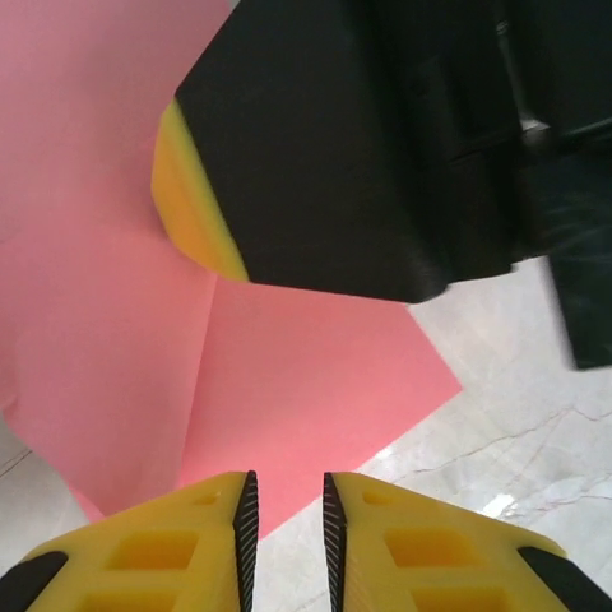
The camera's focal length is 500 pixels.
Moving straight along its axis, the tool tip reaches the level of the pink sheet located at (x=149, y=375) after 4 cm.
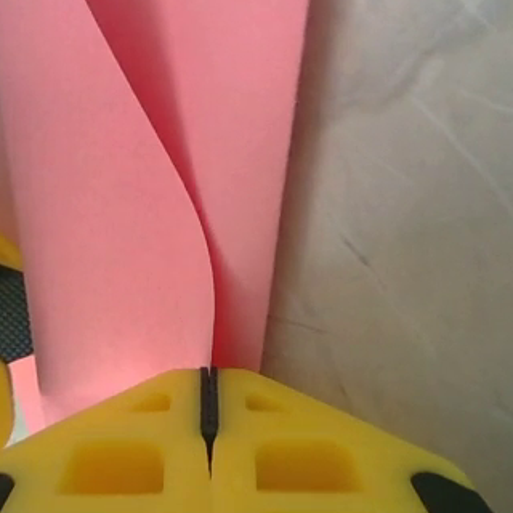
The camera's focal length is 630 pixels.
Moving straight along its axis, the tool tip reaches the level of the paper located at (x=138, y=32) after 3 cm.
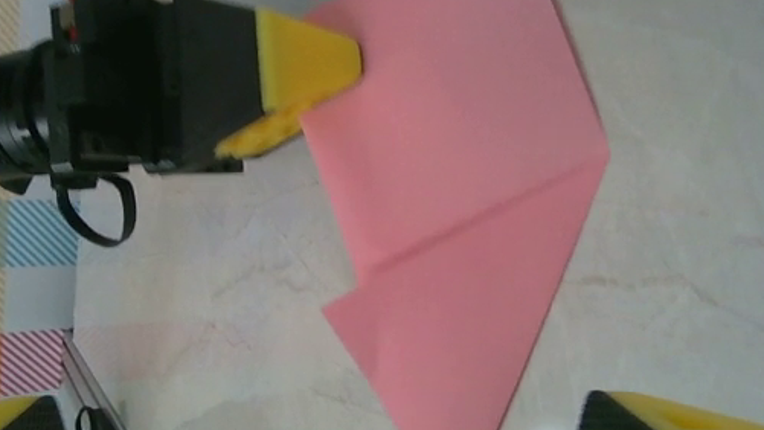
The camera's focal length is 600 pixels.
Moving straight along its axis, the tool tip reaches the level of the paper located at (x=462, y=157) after 12 cm.
